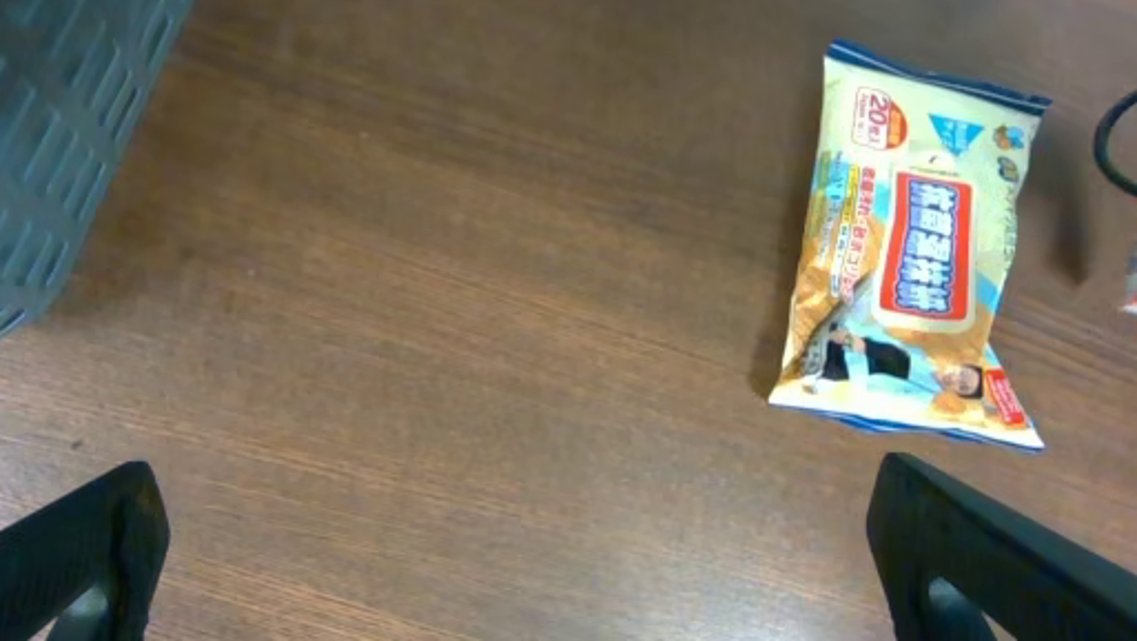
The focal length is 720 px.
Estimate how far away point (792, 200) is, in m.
0.426
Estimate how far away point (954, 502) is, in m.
0.080
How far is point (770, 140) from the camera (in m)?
0.431
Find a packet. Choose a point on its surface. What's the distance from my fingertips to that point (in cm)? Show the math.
Where the fingertips would meet: at (514, 498), depth ≈ 9.5 cm
Packet: at (892, 367), depth ≈ 38.0 cm
Ahead = object depth - fingertip depth = 38.0 - 9.5 = 28.5 cm
Right of the fingertips ≈ 19.8 cm
Down from the fingertips ≈ 3.2 cm
Straight-line distance = √(ahead² + right² + down²) = √(28.5² + 19.8² + 3.2²) = 34.9 cm
